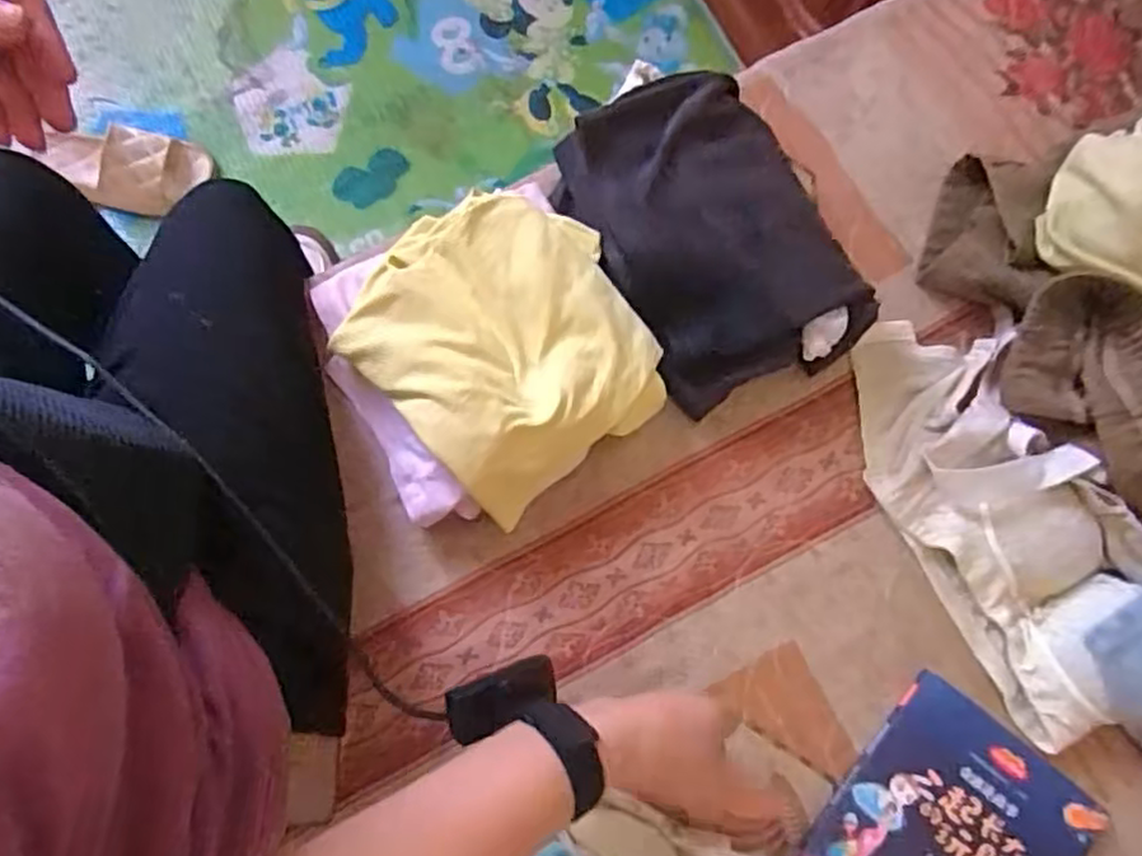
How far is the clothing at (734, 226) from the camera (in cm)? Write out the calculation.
Edge pixels: (640, 85), (811, 372)
Actual size ≈ 25.3 cm
Size in the image = sqrt((811 - 640)^2 + (372 - 85)^2) = 334 px
Focal length ≈ 760 px
Distance from the camera = focal length * actual size / size in the image = 760 * 25.3 / 334 = 57.6 cm
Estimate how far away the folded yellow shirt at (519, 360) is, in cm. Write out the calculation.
Edge pixels: (402, 234), (585, 460)
Actual size ≈ 20.8 cm
Size in the image = sqrt((585 - 402)^2 + (460 - 234)^2) = 291 px
Distance from the camera = focal length * actual size / size in the image = 760 * 20.8 / 291 = 54.3 cm
